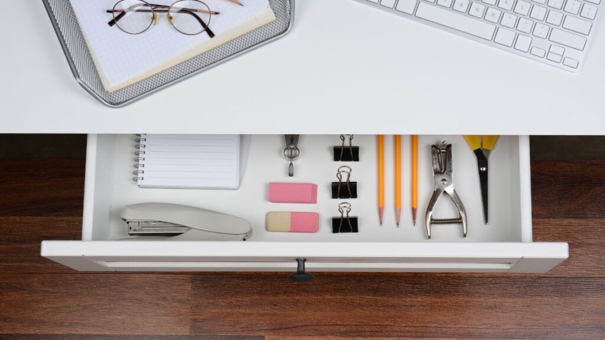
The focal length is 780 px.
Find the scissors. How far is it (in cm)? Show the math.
Location: (482, 164)
Edge pixels: (480, 136), (486, 224)
Size in pixels = sqrt((486 - 480)^2 + (224 - 136)^2) = 88 px
Real size: about 10.0 cm
Distance from the camera = focal length * real size / size in pixels = 780 * 10.0 / 88 = 88.6 cm
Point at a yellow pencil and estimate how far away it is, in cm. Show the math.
Location: (381, 177)
Edge pixels: (380, 134), (381, 225)
Size in pixels = sqrt((381 - 380)^2 + (225 - 134)^2) = 91 px
Real size: about 10.3 cm
Distance from the camera = focal length * real size / size in pixels = 780 * 10.3 / 91 = 88.3 cm
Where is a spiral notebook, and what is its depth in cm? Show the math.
Location: (187, 161)
Edge pixels: (135, 159), (238, 162)
Size in pixels = sqrt((238 - 135)^2 + (162 - 159)^2) = 103 px
Real size: about 11.7 cm
Distance from the camera = focal length * real size / size in pixels = 780 * 11.7 / 103 = 88.6 cm
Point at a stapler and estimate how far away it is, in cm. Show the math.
Location: (184, 223)
Edge pixels: (120, 216), (251, 231)
Size in pixels = sqrt((251 - 120)^2 + (231 - 216)^2) = 132 px
Real size: about 14.6 cm
Distance from the camera = focal length * real size / size in pixels = 780 * 14.6 / 132 = 86.3 cm
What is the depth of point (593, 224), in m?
1.084
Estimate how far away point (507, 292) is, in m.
1.073
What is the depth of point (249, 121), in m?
0.761
